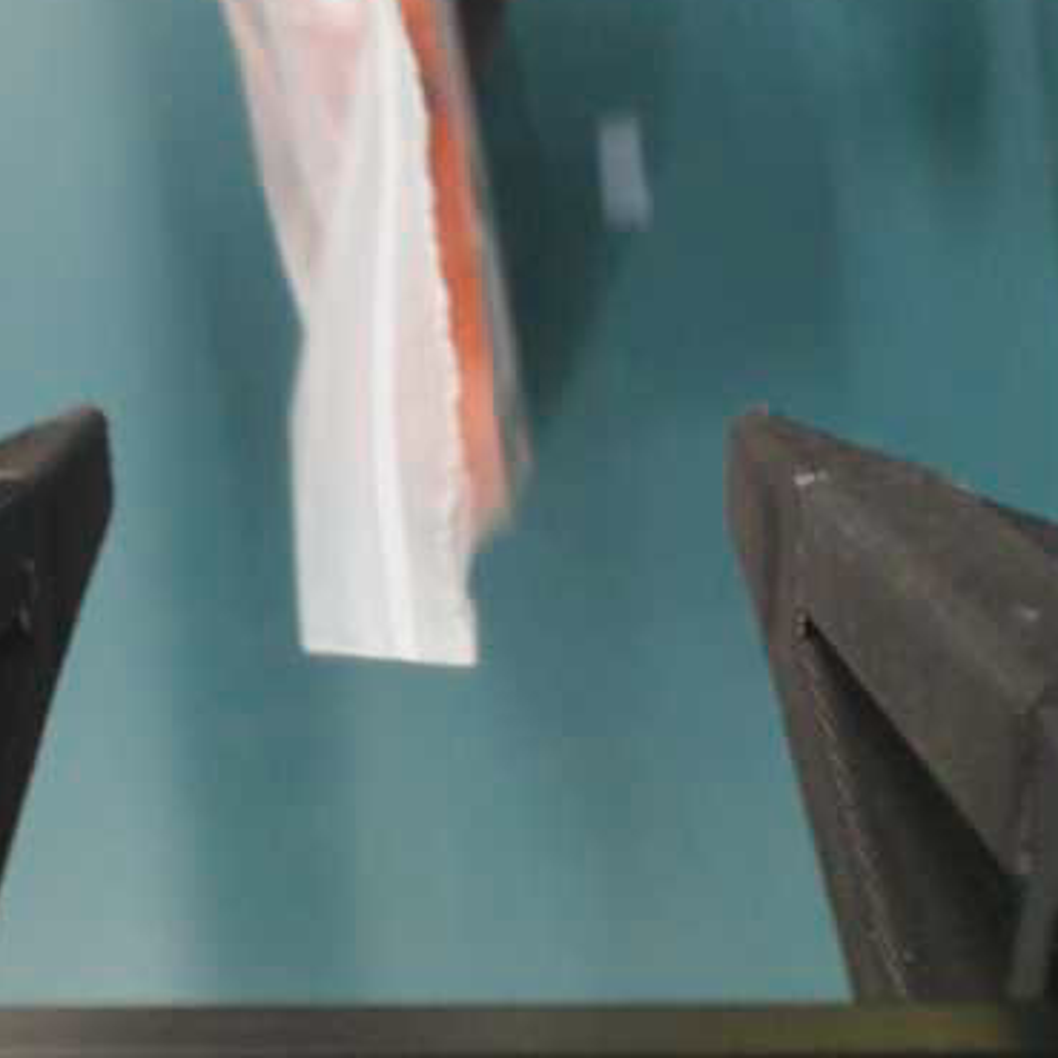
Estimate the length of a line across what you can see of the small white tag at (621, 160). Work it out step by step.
True size: about 2.2 cm
Edge pixels: (615, 117), (631, 228)
Size in pixels = sqrt((631 - 615)^2 + (228 - 117)^2) = 112 px
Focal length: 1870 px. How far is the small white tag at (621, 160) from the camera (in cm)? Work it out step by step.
Depth = focal length * true size / size in pixels = 1870 * 2.2 / 112 = 36.7 cm
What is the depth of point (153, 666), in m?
0.373
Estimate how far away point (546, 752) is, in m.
0.370
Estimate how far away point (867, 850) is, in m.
0.123
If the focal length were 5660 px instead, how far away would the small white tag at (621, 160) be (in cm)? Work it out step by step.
Depth = focal length * true size / size in pixels = 5660 * 2.2 / 112 = 111.2 cm
